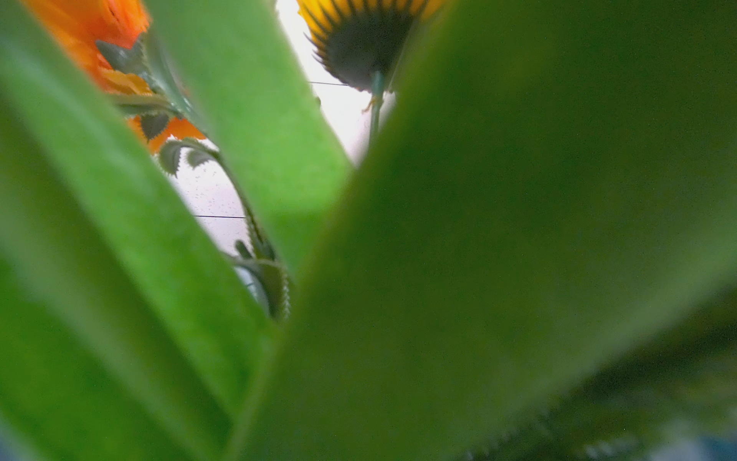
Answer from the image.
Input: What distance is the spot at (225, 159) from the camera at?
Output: Roughly 89 millimeters.
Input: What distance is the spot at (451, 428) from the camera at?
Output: Roughly 83 millimeters.
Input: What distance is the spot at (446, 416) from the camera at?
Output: Roughly 82 millimeters.
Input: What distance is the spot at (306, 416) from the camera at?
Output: Roughly 82 millimeters.
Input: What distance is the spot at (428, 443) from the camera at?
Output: Roughly 84 millimeters.
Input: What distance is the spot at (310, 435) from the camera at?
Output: Roughly 83 millimeters.
